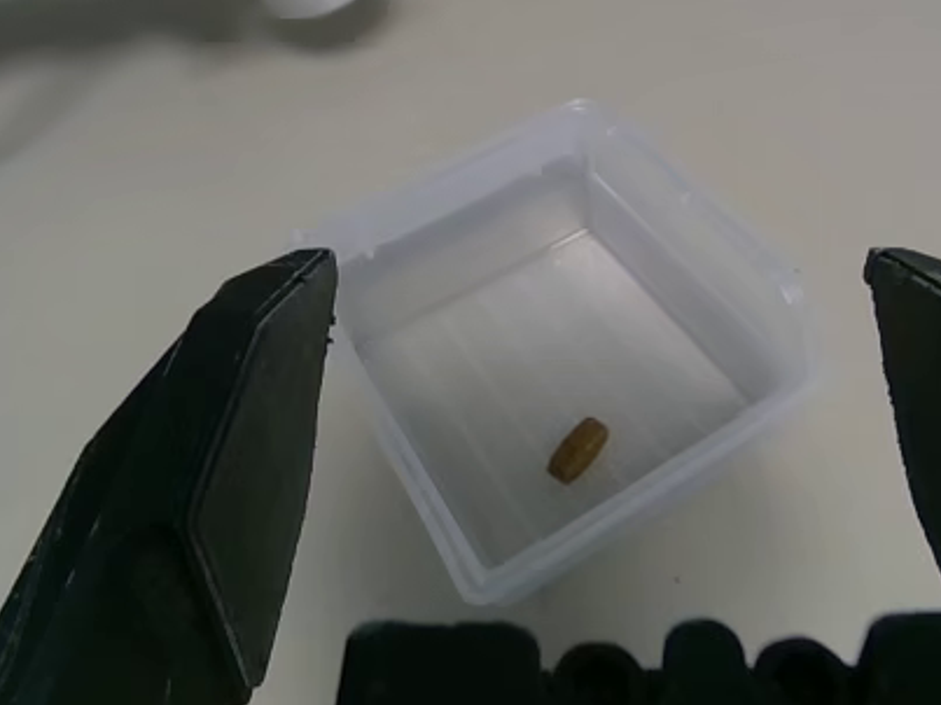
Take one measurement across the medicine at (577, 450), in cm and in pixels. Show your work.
Actual size ≈ 1.9 cm
Edge pixels: (554, 478), (602, 423)
Size in the image = √((602 - 554)² + (478 - 423)²) = 73 px
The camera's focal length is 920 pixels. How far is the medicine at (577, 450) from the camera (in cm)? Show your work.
Distance from the camera = focal length · actual size / size in the image = 920 · 1.9 / 73 = 23.9 cm
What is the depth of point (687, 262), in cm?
26.9
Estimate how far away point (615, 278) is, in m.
0.285
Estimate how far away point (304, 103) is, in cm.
36.6
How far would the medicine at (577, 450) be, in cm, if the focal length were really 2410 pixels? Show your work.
Distance from the camera = focal length · actual size / size in the image = 2410 · 1.9 / 73 = 62.7 cm
